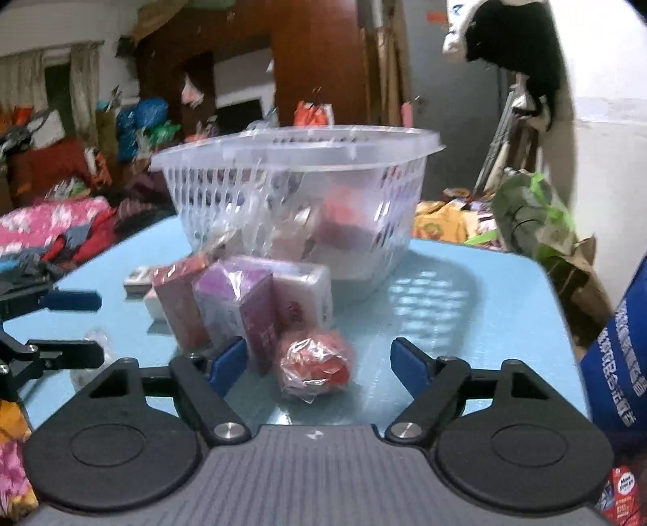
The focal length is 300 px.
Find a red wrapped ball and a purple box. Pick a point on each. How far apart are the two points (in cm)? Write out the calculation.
Red wrapped ball: pixel (316, 366), depth ≈ 14.4 cm
Purple box: pixel (239, 304), depth ≈ 14.8 cm
Offset in the image plane ≈ 4.9 cm
Depth offset = 14.8 - 14.4 = 0.4 cm
Total distance = √(offset in the image plane² + depth offset²) = √(4.9² + 0.4²) = 4.9 cm
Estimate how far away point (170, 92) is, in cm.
253.0
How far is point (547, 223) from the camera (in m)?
0.536
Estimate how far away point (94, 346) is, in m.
0.138
